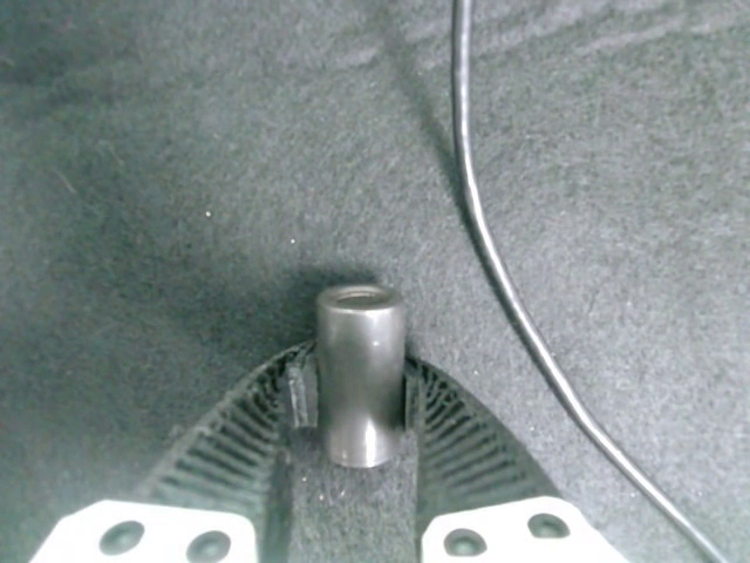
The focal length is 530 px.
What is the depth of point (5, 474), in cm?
13.2
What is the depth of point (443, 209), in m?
0.123
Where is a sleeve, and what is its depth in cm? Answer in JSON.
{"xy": [360, 364], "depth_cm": 10.8}
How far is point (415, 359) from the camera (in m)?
0.122
